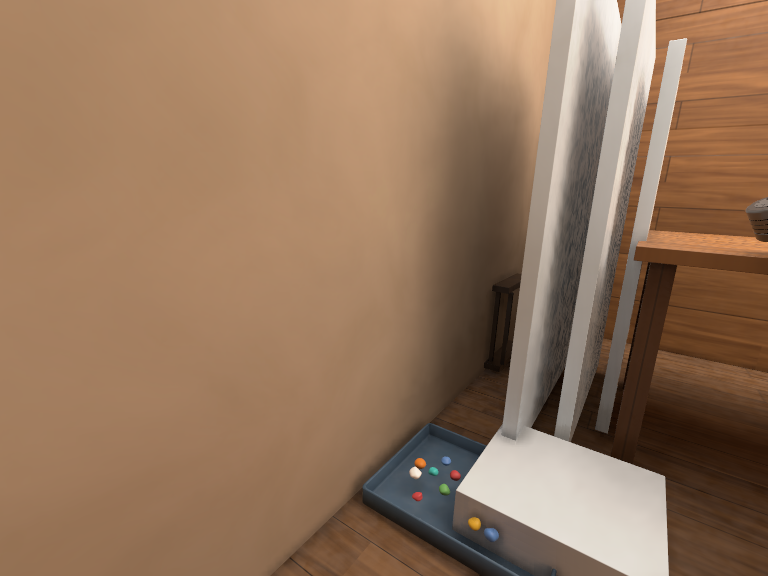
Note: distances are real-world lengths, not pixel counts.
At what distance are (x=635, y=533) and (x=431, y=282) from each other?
0.819m

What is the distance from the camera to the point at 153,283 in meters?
0.548

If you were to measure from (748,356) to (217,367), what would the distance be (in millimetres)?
2693

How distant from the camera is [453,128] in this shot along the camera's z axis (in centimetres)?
122.5

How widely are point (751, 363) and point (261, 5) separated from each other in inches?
109.46

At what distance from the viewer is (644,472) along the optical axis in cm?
105.1

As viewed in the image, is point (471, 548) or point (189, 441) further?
point (471, 548)

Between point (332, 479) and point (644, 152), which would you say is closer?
point (332, 479)

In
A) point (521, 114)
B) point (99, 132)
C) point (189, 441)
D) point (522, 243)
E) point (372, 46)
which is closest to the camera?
point (99, 132)

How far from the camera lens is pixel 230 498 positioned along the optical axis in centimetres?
72.9

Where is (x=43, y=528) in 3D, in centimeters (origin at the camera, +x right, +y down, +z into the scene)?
(-43.7, 30.9, 48.7)

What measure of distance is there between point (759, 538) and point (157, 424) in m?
1.484

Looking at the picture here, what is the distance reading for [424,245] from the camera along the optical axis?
1196mm

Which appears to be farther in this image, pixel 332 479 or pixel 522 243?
pixel 522 243

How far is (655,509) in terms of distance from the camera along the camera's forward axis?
3.033ft

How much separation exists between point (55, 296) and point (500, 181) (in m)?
1.586

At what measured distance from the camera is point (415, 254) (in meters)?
1.158

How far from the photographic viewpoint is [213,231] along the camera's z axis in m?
0.610

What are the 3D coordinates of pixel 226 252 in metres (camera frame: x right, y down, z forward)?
(-0.263, -0.059, 0.635)

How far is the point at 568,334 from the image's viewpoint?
1772 mm

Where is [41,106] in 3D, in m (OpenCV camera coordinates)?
(-0.379, -0.201, 0.420)

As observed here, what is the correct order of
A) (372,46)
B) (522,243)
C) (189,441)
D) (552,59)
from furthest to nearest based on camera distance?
1. (522,243)
2. (552,59)
3. (372,46)
4. (189,441)

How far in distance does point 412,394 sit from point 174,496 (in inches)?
31.72
